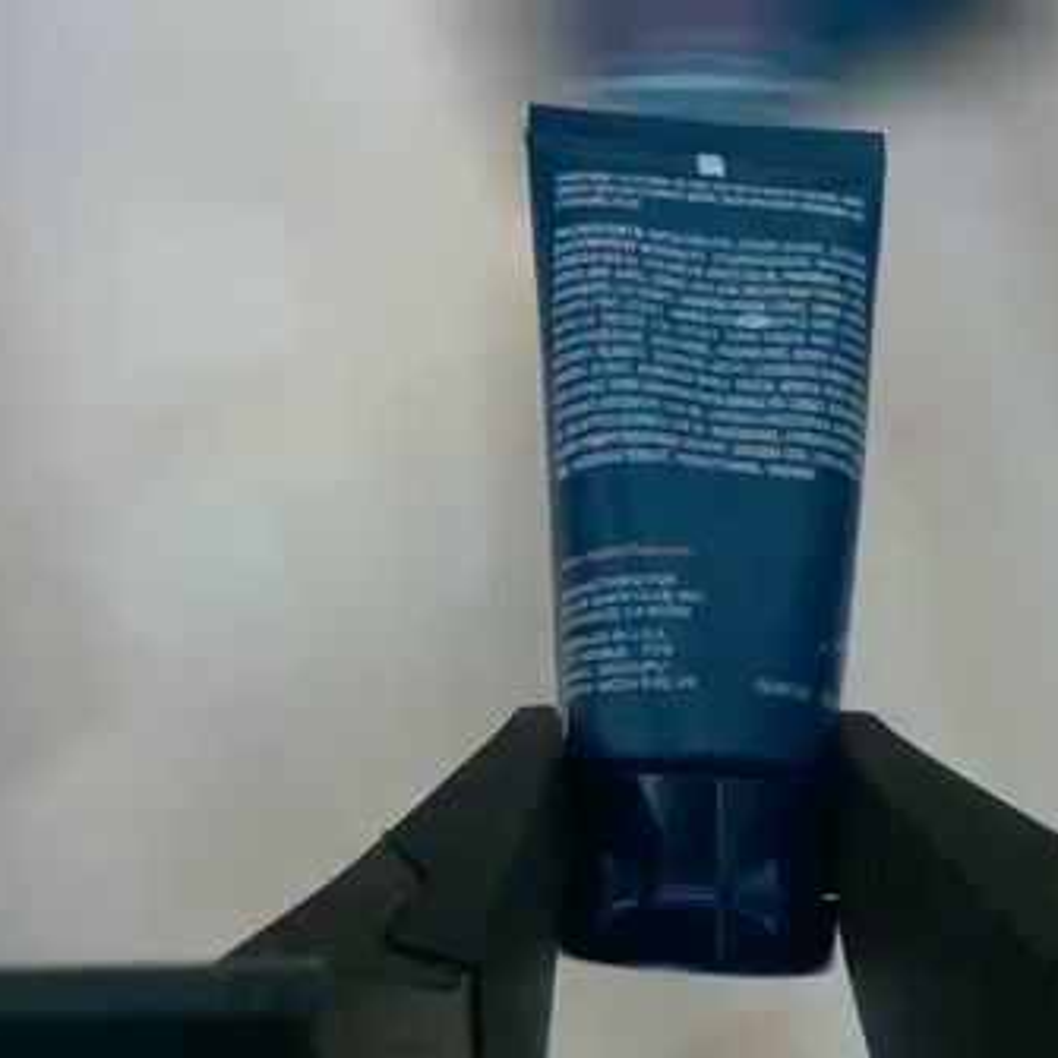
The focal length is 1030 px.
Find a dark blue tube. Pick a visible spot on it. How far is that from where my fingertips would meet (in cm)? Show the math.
Where the fingertips would meet: at (690, 758), depth ≈ 11.0 cm
Dark blue tube: at (702, 222), depth ≈ 9.6 cm
Ahead = object depth - fingertip depth = 9.6 - 11.0 = -1.4 cm
Right of the fingertips ≈ 0.0 cm
Down from the fingertips ≈ -5.3 cm
Total distance = sqrt(ahead^2 + right^2 + down^2) = sqrt((-1.4)^2 + 0.0^2 + (-5.3)^2) = 5.5 cm
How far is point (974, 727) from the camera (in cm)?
16.5
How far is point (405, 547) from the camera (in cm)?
15.8
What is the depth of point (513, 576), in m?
0.16
